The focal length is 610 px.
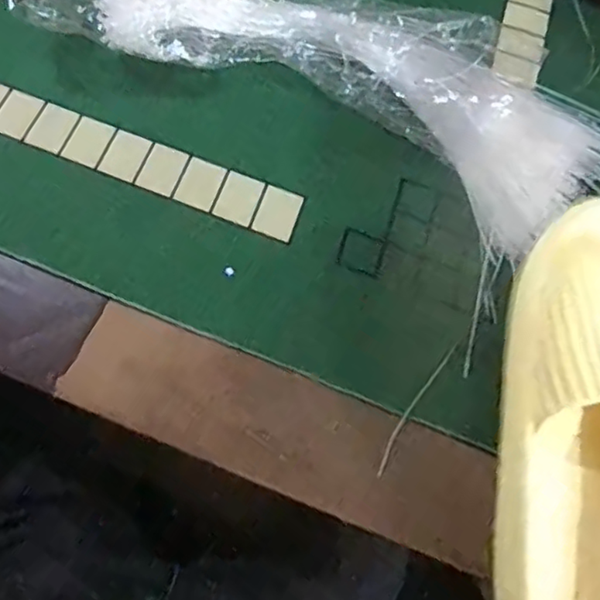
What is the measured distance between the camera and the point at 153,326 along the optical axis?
41.5cm

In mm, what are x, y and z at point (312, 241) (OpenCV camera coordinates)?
(8, -43, 449)

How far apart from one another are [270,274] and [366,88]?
0.563 ft

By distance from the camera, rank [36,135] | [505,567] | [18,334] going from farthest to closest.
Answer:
[36,135]
[18,334]
[505,567]

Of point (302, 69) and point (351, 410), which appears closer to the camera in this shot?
point (351, 410)

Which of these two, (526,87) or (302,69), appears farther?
(526,87)

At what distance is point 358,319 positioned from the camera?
0.440 m

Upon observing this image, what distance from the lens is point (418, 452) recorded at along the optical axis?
1.379ft

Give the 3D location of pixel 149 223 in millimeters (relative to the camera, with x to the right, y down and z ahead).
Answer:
(-109, -56, 432)

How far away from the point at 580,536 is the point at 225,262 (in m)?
0.255

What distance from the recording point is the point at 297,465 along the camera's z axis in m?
0.415

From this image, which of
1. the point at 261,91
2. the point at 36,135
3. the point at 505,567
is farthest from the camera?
the point at 261,91

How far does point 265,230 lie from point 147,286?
0.312 feet

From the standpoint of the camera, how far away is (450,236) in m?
0.466

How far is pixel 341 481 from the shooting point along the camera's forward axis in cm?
41.4

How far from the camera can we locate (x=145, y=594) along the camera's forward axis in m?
0.482

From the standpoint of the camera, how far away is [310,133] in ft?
1.637

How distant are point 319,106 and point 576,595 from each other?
354mm

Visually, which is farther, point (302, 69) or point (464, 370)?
point (302, 69)

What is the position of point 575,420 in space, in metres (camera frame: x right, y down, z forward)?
(0.144, 0.061, 0.360)

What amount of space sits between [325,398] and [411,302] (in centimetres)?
9.2

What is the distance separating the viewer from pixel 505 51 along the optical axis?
1.785 ft

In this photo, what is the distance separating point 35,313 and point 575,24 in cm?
53.1
